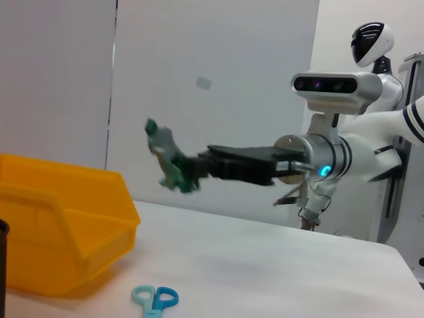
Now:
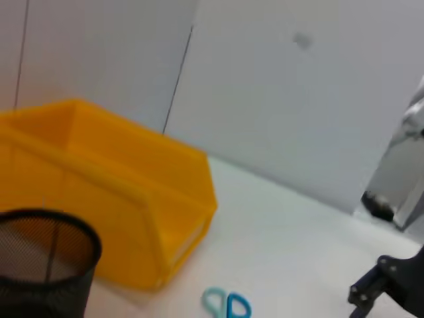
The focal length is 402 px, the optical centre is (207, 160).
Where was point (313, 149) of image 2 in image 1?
hidden
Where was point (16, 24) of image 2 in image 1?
out of view
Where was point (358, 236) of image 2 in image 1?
[288, 236]
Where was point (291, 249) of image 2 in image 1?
[223, 252]
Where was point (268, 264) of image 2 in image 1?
[199, 264]
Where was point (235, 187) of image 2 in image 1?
[171, 217]
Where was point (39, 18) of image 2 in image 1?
out of view
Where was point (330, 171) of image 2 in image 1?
hidden
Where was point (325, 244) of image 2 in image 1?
[256, 245]
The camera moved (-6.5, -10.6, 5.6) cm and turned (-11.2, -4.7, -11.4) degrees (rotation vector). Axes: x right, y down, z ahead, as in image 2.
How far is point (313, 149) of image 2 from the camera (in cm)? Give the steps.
Match in image 1: hidden, so can't triangulate
Depth by eye ≈ 74.9 cm
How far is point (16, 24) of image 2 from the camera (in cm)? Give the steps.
Match in image 1: out of view, so can't triangulate
Depth by eye ≈ 39.0 cm
